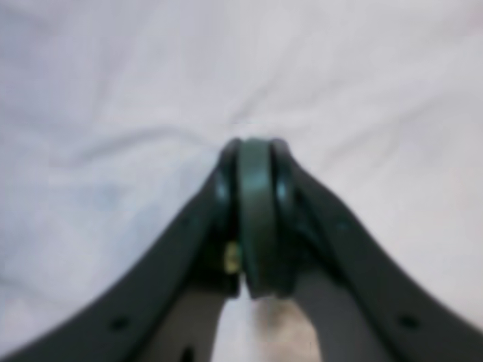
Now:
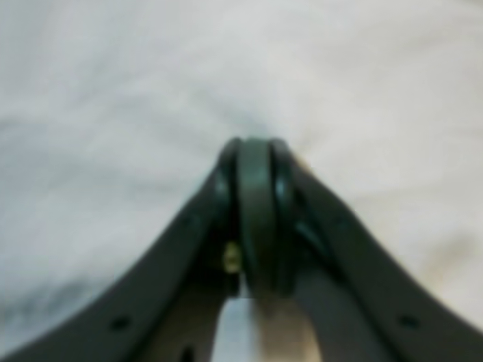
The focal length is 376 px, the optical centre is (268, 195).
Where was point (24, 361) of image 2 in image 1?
on the gripper
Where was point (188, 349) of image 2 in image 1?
on the gripper
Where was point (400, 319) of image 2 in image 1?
on the gripper
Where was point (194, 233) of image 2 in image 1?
on the gripper
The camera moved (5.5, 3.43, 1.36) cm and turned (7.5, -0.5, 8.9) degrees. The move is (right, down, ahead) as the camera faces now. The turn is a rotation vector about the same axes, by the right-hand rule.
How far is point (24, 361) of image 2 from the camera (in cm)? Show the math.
In image 1: it moves with the camera, so can't triangulate
Depth ~ 5.1 cm
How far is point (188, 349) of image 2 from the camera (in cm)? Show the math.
In image 1: it moves with the camera, so can't triangulate
Depth ~ 7.3 cm
